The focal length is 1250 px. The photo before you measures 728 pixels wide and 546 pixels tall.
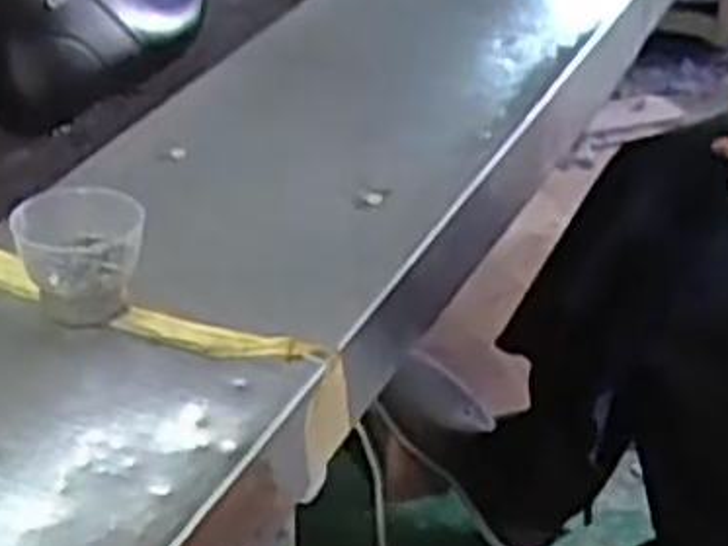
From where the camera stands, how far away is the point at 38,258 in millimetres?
583

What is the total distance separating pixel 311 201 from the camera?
88.3 centimetres

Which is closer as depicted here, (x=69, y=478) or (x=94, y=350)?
(x=69, y=478)

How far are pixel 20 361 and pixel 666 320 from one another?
0.626 m

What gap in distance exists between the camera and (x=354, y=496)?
54.73 inches

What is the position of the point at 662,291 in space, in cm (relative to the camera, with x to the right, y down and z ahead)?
(23.8, 1.6, 105.3)

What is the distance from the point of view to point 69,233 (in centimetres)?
61.9

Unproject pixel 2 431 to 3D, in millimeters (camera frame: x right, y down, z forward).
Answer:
(-158, 69, 532)

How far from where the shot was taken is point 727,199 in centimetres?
97.8

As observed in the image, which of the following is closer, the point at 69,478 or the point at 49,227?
the point at 69,478

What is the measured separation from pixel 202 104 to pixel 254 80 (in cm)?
3.8

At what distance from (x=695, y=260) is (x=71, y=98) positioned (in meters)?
0.498

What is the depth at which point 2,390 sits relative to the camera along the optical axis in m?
0.556

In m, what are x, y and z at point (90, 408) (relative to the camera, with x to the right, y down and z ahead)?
(-0.123, 0.061, 0.553)

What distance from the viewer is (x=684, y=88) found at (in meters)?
1.936

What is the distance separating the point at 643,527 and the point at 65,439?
3.129 feet

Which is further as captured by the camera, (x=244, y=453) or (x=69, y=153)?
(x=69, y=153)

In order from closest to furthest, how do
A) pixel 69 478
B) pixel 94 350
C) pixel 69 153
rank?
pixel 69 478 → pixel 94 350 → pixel 69 153

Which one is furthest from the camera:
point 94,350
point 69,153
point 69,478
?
point 69,153

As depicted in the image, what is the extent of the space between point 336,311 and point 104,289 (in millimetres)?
394

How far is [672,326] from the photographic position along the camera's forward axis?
105.2cm

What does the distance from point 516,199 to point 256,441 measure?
0.286 m

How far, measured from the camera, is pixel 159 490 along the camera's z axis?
50.4 centimetres
